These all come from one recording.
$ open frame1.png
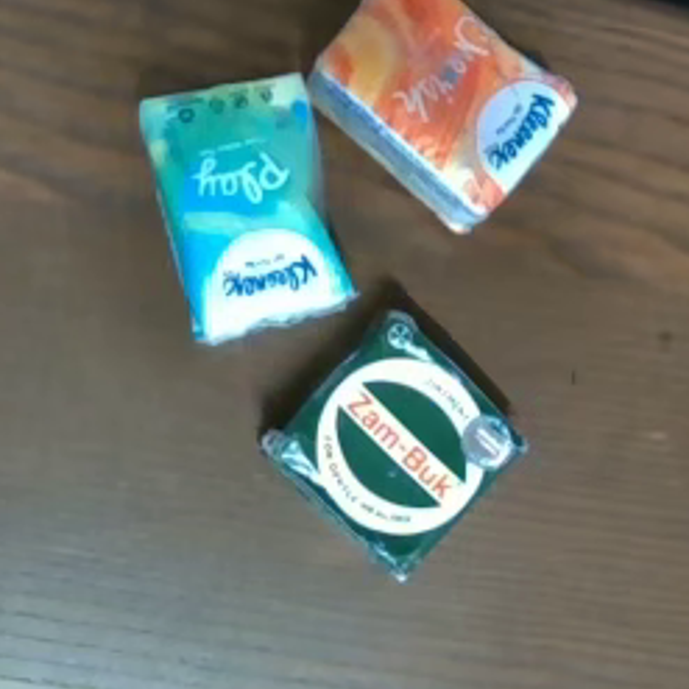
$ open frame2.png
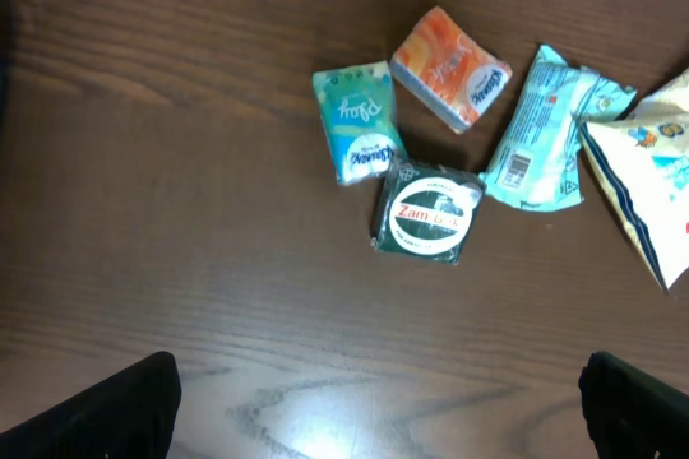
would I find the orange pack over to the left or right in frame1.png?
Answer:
right
